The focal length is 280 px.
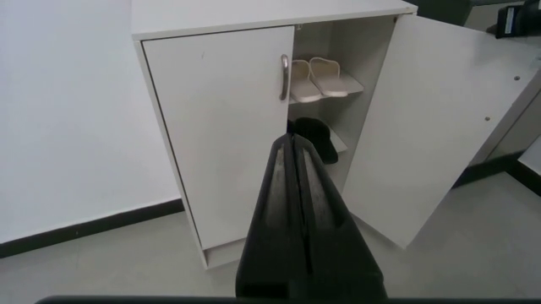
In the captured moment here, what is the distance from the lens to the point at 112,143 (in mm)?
732

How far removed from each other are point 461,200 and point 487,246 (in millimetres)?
187

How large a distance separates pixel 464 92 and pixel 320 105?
0.440 metres

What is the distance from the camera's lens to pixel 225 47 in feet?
1.319

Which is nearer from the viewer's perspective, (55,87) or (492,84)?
(492,84)

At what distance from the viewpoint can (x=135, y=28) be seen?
0.350 metres

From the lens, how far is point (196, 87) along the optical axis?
1.389 feet

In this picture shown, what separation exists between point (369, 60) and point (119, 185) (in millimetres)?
773

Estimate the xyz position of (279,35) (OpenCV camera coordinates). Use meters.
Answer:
(0.015, -0.185, 0.425)

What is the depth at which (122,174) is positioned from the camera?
0.811 meters

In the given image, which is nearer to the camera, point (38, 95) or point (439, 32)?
point (439, 32)

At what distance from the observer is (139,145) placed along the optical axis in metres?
0.765

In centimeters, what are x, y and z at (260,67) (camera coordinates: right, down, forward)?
(-1.4, -14.2, 44.9)

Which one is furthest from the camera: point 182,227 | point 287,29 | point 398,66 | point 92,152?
point 182,227

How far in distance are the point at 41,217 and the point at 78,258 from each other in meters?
0.165

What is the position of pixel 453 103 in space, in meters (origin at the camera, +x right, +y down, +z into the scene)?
(0.345, -0.098, 0.517)

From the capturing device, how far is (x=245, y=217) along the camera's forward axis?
714 mm

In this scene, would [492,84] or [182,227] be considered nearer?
[492,84]

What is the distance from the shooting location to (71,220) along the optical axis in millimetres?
856

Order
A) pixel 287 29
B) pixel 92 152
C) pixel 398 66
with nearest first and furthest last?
1. pixel 287 29
2. pixel 398 66
3. pixel 92 152

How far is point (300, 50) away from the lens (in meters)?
0.756

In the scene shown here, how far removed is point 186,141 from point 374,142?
0.453 meters

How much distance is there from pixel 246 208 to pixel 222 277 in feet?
0.983
